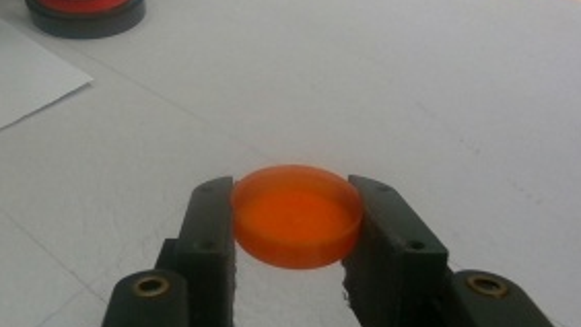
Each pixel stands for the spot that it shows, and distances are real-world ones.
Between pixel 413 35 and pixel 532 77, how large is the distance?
7.3 centimetres

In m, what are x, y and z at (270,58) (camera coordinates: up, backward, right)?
(0.059, -0.258, -0.012)

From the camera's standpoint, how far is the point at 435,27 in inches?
12.14

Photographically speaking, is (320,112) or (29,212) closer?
(29,212)

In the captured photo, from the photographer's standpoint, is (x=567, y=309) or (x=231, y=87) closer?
(x=567, y=309)

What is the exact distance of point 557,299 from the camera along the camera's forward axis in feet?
0.547

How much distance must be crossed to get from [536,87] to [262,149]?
0.561ft

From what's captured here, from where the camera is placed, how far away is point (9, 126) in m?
0.191

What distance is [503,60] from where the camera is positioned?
288 millimetres

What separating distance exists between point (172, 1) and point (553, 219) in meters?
0.248

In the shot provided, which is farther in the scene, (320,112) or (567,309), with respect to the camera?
(320,112)

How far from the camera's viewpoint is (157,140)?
0.648ft

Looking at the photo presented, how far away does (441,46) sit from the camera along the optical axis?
29.1cm

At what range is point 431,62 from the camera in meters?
0.275

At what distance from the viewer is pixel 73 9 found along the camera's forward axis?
0.818 feet

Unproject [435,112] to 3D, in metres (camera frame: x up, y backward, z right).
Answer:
(0.026, -0.241, 0.074)

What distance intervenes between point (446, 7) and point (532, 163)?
0.513ft

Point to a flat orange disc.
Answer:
(295, 216)
